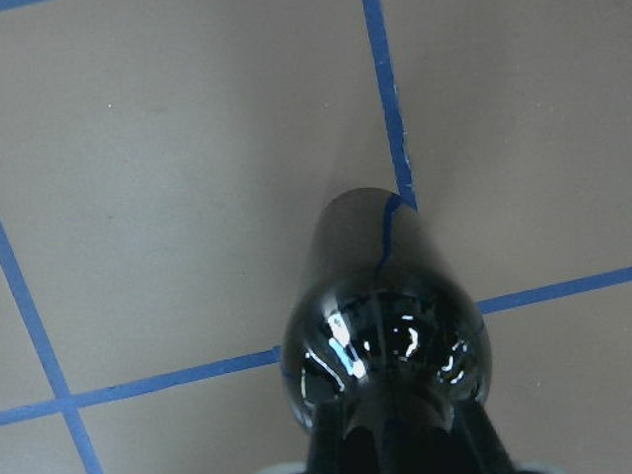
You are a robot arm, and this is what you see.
Operator: What depth does the camera see the spot at (385,337) at (cm)?
Robot: 18.2 centimetres.
Operator: Checking: how far is the spot at (249,154) from my camera right now (cm)?
Robot: 34.1 centimetres.
Operator: Based on this photo, what's the distance between the spot at (385,337) and the spot at (324,51) (cm)?
Robot: 19.6 centimetres.
